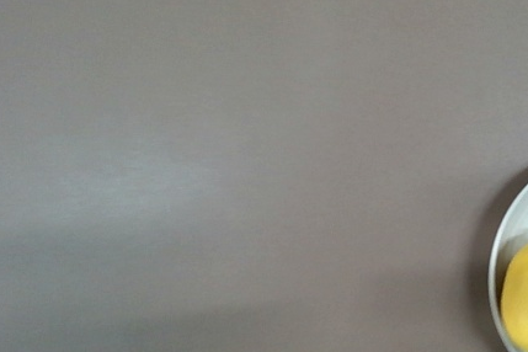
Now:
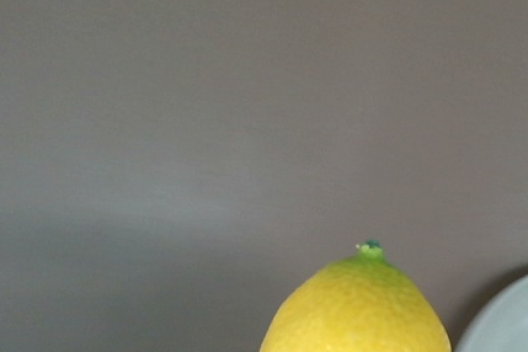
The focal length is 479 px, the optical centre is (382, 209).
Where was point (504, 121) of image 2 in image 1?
[451, 34]
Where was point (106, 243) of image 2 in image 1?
[81, 225]
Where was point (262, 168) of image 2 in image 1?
[223, 121]
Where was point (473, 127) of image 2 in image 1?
[423, 45]
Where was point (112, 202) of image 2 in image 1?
[77, 183]
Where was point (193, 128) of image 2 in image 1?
[144, 94]
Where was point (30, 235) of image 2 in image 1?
out of view
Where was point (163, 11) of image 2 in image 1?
out of view
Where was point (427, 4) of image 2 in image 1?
out of view
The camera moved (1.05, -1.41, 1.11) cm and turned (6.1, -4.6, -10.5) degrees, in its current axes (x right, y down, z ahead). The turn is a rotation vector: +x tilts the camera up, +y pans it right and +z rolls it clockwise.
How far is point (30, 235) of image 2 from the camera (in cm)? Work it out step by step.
In image 1: out of view, so can't triangulate
Estimated depth ≈ 35.9 cm
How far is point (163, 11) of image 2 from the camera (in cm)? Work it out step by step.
In image 1: out of view, so can't triangulate
Estimated depth ≈ 36.5 cm
